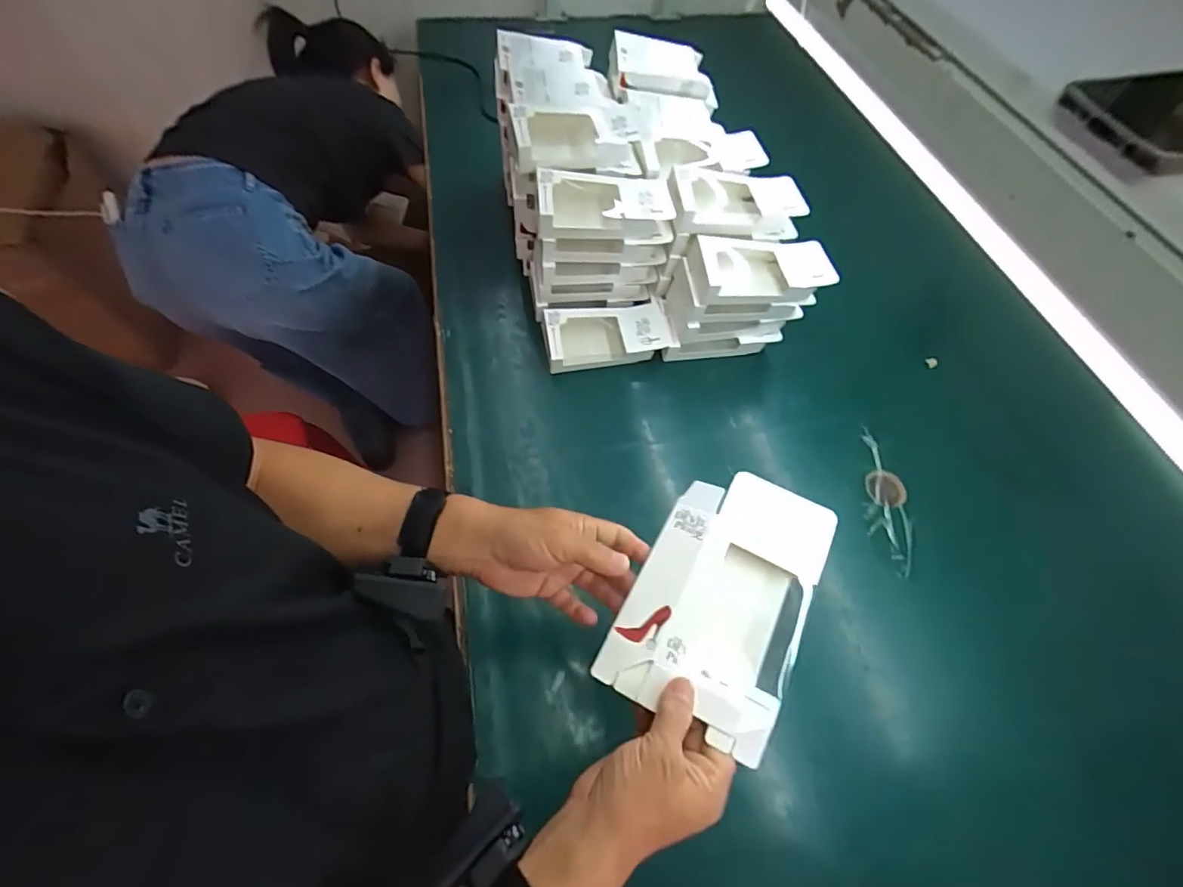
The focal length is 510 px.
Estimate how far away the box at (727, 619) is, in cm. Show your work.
Edges: (768, 480), (653, 711)
Real span ≈ 21.6 cm
Span in the image = √((768 − 653)² + (711 − 480)²) = 258 px
Distance from the camera = focal length × real span ÷ span in the image = 510 × 21.6 ÷ 258 = 42.7 cm
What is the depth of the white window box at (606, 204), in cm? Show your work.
Edges: (537, 204), (673, 205)
Real span ≈ 19.1 cm
Span in the image = √((673 − 537)² + (205 − 204)²) = 136 px
Distance from the camera = focal length × real span ÷ span in the image = 510 × 19.1 ÷ 136 = 71.6 cm
